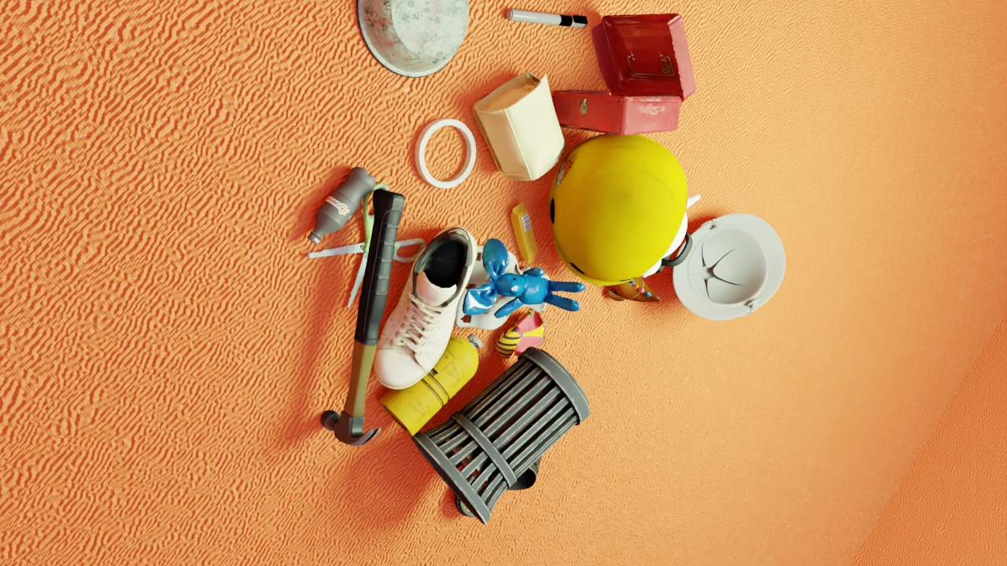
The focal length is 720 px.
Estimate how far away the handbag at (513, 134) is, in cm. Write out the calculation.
Opposite edges: (505, 82), (544, 174)
Actual size parallel to the image plane ≈ 14.0 cm
Size in the image = sqrt((544 - 505)^2 + (174 - 82)^2) = 100 px
Distance from the camera = focal length * actual size / size in the image = 720 * 14.0 / 100 = 100.8 cm
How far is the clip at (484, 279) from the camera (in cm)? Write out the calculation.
Opposite edges: (461, 306), (546, 306)
Actual size parallel to the image plane ≈ 12.7 cm
Size in the image = 546 - 461 = 85 px
Distance from the camera = focal length * actual size / size in the image = 720 * 12.7 / 85 = 107.6 cm
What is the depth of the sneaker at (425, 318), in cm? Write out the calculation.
Opposite edges: (466, 229), (389, 388)
Actual size parallel to the image plane ≈ 23.6 cm
Size in the image = sqrt((466 - 389)^2 + (388 - 229)^2) = 177 px
Distance from the camera = focal length * actual size / size in the image = 720 * 23.6 / 177 = 96.0 cm
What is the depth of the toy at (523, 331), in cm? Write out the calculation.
Opposite edges: (500, 355), (543, 320)
Actual size parallel to the image plane ≈ 8.7 cm
Size in the image = sqrt((543 - 500)^2 + (355 - 320)^2) = 55 px
Distance from the camera = focal length * actual size / size in the image = 720 * 8.7 / 55 = 113.9 cm
